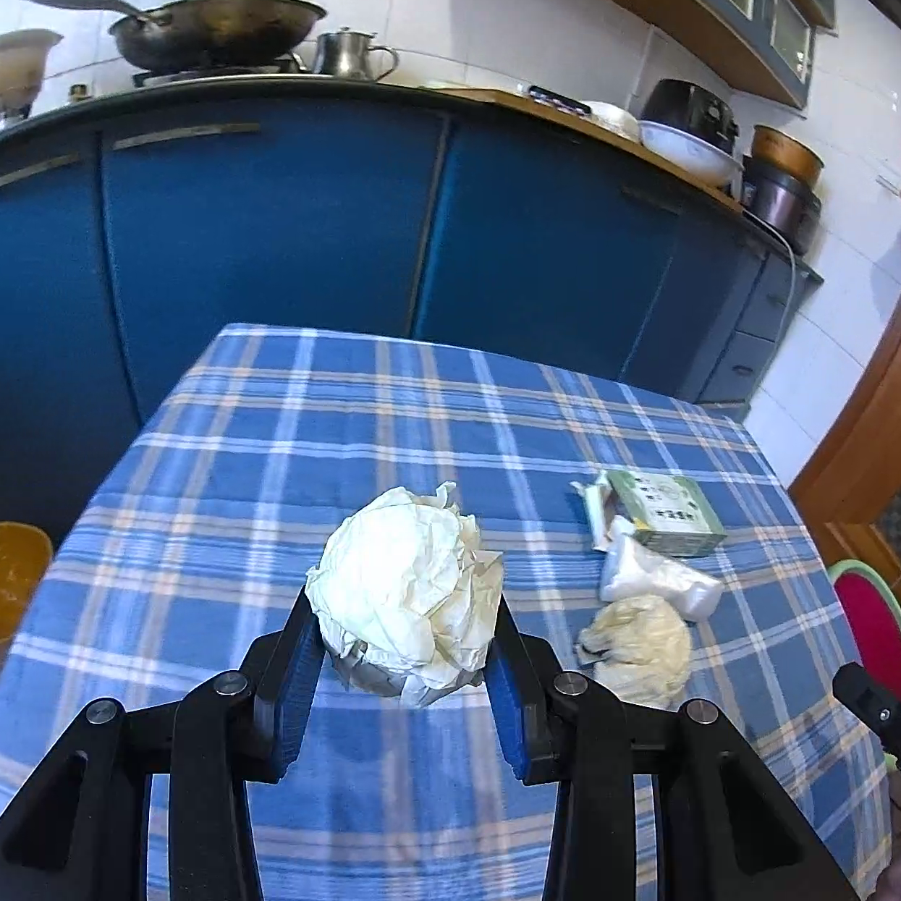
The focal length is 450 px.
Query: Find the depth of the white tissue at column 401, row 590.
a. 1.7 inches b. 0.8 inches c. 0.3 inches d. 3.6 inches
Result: d
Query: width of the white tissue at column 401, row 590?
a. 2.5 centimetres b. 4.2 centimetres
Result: b
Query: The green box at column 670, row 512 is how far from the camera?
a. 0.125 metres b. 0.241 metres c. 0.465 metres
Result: b
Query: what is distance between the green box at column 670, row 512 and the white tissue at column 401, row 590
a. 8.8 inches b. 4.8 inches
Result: a
